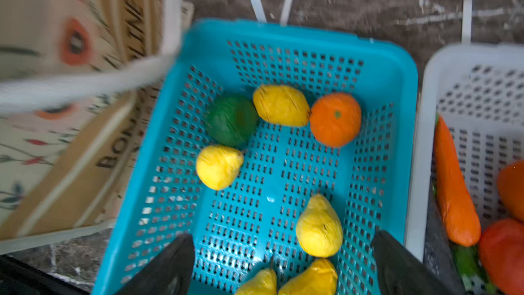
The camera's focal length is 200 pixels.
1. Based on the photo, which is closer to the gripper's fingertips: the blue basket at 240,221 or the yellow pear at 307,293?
yellow pear
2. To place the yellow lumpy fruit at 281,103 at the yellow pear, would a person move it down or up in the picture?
down
